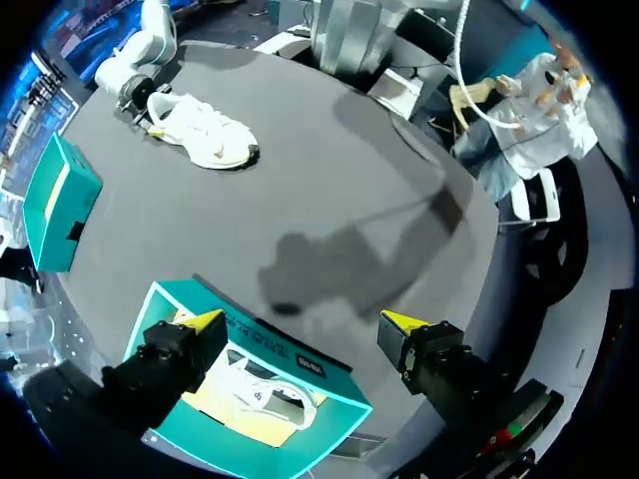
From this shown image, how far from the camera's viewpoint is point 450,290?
43.2cm

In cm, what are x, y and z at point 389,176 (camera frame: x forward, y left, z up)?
(44.3, -17.5, 14.2)

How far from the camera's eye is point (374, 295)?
1.325 ft

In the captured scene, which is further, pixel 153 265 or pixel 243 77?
pixel 243 77

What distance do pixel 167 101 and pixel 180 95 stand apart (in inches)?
5.67

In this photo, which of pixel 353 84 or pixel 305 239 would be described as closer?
pixel 305 239

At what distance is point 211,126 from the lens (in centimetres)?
31.9

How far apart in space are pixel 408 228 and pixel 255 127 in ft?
1.350

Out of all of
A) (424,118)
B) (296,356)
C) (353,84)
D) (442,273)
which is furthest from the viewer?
(424,118)

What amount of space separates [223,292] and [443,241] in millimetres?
502

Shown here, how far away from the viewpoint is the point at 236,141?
1.142 ft

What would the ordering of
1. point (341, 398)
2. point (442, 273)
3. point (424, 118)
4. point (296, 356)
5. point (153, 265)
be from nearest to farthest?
point (341, 398) → point (296, 356) → point (153, 265) → point (442, 273) → point (424, 118)

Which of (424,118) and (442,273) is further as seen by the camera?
(424,118)

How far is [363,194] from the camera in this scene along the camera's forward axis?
0.429 m

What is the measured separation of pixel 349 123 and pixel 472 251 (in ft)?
1.538

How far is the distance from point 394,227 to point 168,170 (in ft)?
1.708

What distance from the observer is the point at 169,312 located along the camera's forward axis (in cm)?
30.7

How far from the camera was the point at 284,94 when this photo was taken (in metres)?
0.440

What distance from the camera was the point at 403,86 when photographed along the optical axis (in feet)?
2.567

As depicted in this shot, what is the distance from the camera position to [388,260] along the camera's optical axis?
41.7cm

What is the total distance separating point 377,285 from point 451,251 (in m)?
0.226

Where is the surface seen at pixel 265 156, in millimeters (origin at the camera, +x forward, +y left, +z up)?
(411, 99, 173)

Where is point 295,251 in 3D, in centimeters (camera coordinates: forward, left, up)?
(39.4, 3.3, -2.4)
